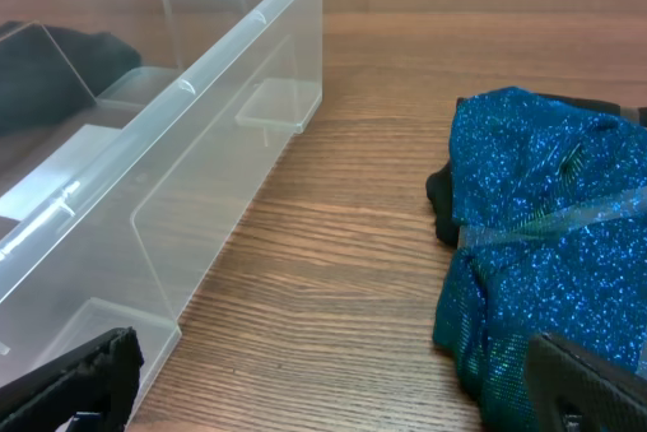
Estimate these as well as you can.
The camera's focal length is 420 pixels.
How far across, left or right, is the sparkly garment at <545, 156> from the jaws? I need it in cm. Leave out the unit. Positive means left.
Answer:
-10.8
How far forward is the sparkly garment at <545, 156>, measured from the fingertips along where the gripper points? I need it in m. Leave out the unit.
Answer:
0.129
